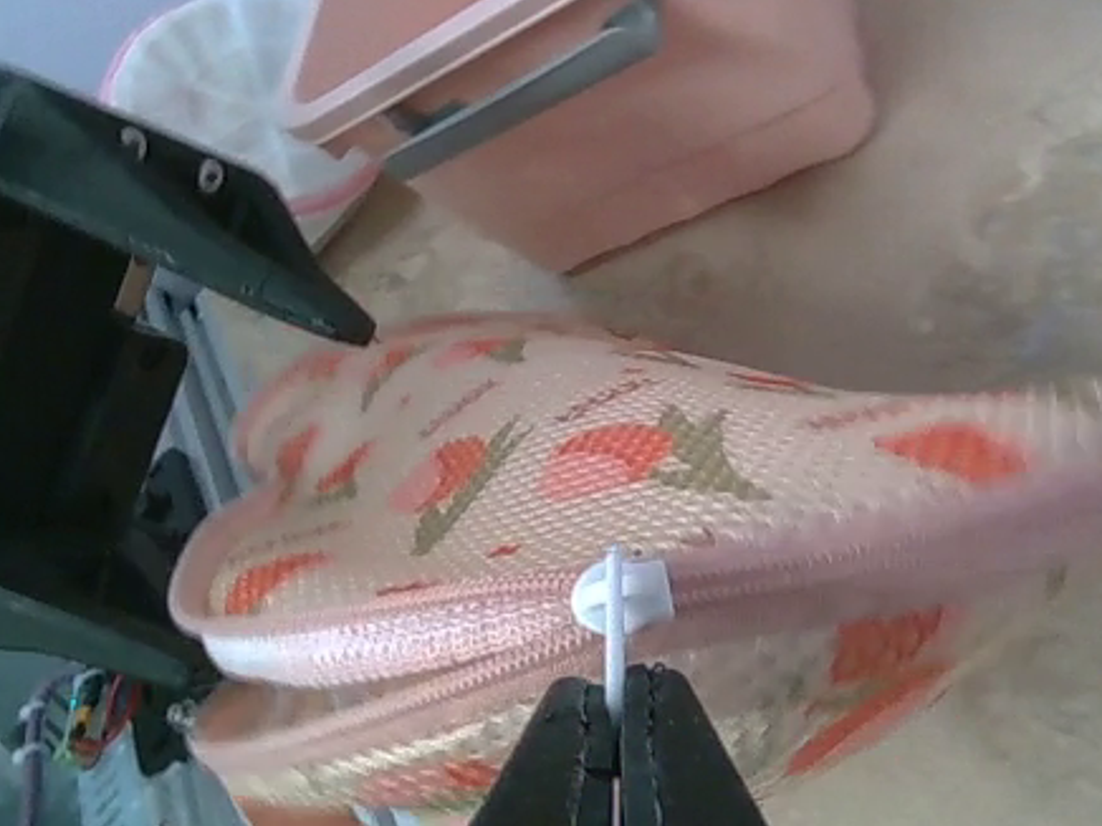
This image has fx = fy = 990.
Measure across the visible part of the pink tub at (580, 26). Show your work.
True span ≈ 21.8 cm
Opposite edges: (309, 27), (855, 27)
Apparent span = 855 - 309 = 546 px
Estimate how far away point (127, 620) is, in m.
0.190
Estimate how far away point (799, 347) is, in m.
0.367
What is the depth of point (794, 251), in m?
0.392
